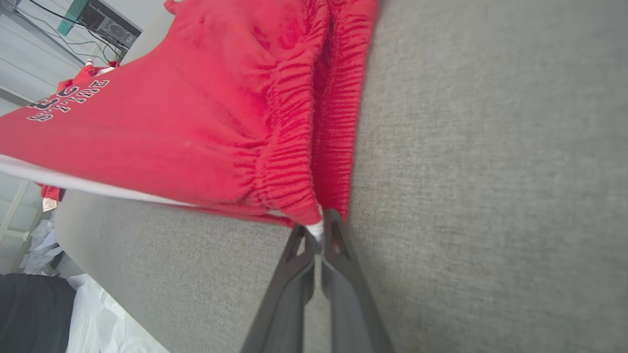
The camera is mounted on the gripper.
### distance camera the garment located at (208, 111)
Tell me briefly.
Maybe 15.2 cm.

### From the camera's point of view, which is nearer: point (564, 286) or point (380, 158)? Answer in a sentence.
Point (564, 286) is the nearer one.

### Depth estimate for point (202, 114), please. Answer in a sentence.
Its depth is about 15.3 cm.

